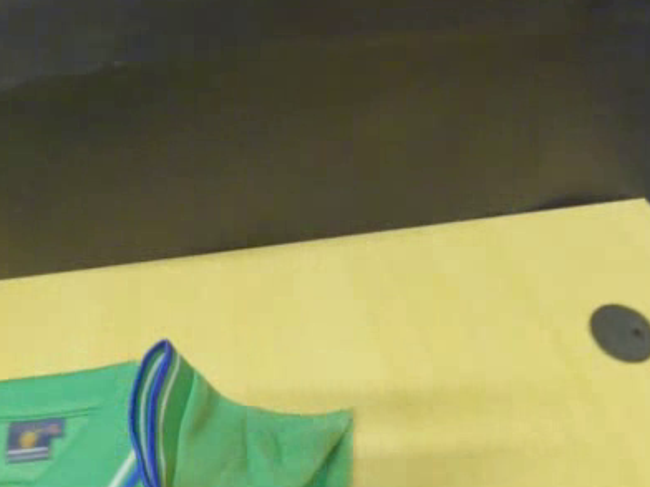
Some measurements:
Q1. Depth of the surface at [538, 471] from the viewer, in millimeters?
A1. 251 mm

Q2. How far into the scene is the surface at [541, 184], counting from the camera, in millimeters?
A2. 406 mm

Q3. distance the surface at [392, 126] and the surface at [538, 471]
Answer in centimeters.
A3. 24.5 cm

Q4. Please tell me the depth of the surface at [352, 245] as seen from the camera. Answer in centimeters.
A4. 40.7 cm

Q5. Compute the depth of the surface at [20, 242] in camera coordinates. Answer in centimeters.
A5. 33.6 cm

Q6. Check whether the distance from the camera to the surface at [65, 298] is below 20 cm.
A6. nope

